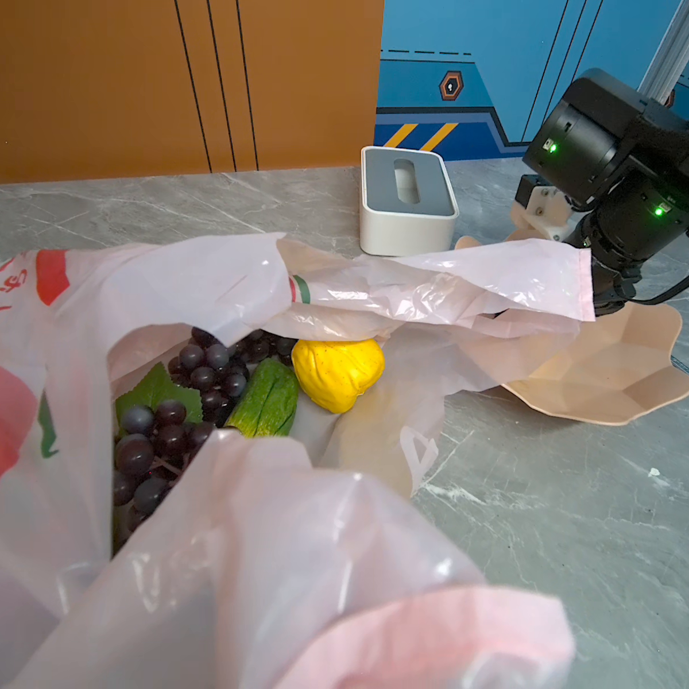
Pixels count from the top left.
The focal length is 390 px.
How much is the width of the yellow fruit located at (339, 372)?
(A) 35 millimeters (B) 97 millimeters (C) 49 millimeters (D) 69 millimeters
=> (D)
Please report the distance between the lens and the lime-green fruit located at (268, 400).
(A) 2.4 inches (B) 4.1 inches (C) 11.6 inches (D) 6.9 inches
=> (C)
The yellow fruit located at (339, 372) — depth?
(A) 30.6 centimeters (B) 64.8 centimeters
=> (A)
